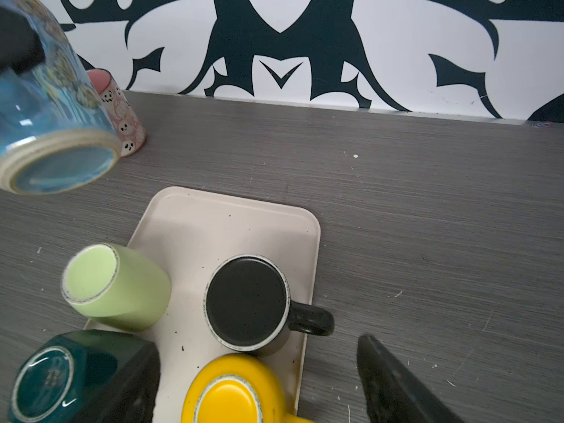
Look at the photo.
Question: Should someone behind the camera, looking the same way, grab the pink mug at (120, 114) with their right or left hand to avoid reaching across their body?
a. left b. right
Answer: a. left

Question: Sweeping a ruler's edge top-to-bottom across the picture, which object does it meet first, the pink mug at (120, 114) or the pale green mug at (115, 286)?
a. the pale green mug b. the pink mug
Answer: b. the pink mug

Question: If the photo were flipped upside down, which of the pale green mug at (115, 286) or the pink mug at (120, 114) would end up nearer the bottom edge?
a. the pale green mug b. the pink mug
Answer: b. the pink mug

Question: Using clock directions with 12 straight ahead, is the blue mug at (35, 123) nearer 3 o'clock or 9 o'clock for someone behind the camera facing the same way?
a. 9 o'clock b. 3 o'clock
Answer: a. 9 o'clock

